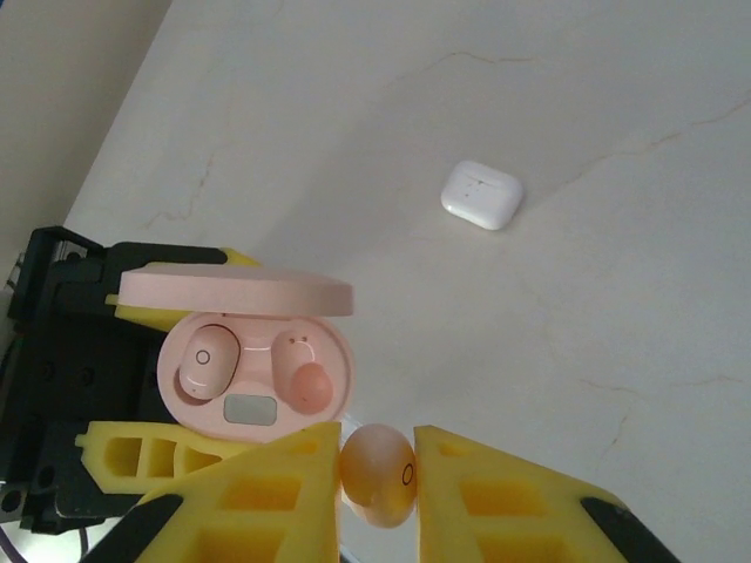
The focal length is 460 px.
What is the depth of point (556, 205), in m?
0.346
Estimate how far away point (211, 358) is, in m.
0.130
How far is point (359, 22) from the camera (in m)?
0.451
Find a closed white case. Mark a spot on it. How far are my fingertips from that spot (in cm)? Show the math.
Where the fingertips would meet: pixel (379, 446), depth: about 9.4 cm
Closed white case: pixel (482, 194), depth: about 35.0 cm
Ahead = object depth - fingertip depth = 35.0 - 9.4 = 25.6 cm
Right of the fingertips: about 8.3 cm
Down from the fingertips: about -9.9 cm
Total distance = sqrt(ahead^2 + right^2 + down^2) = sqrt(25.6^2 + 8.3^2 + (-9.9)^2) = 28.7 cm
